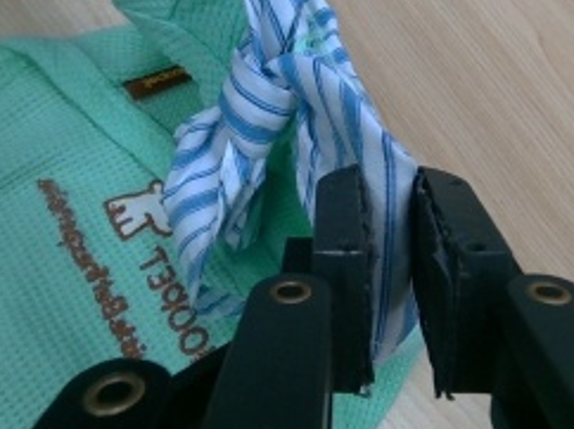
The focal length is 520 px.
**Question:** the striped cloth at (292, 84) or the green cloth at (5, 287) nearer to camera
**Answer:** striped cloth

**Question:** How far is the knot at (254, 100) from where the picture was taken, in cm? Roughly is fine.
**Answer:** 10

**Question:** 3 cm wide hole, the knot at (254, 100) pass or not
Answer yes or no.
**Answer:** yes

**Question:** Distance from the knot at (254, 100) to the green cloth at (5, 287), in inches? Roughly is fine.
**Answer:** 5

